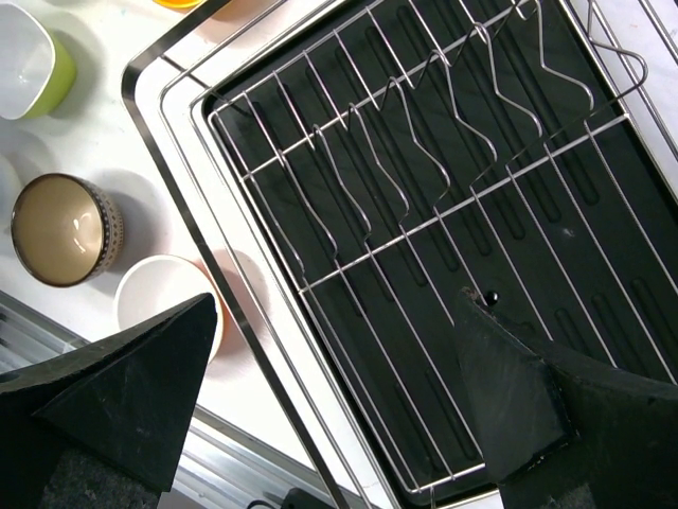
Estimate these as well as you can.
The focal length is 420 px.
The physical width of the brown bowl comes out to 4 inches.
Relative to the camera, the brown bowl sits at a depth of 18 inches.
